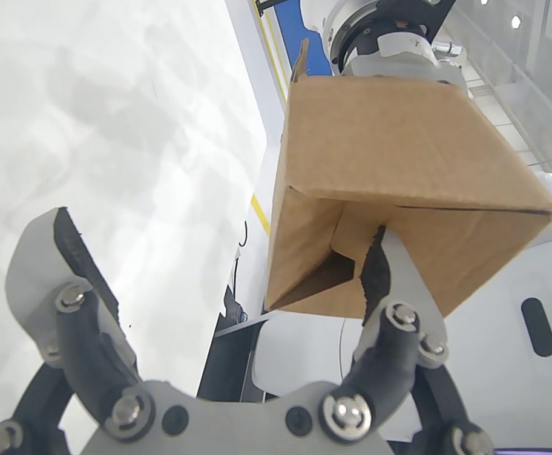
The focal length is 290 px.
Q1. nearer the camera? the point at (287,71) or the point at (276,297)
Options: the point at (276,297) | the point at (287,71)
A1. the point at (276,297)

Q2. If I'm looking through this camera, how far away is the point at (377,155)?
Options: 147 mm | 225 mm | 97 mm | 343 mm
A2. 97 mm

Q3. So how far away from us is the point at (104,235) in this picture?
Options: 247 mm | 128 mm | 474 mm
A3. 247 mm

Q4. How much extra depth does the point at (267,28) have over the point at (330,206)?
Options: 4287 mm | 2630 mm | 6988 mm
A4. 2630 mm

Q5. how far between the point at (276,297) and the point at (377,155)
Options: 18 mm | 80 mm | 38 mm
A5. 80 mm

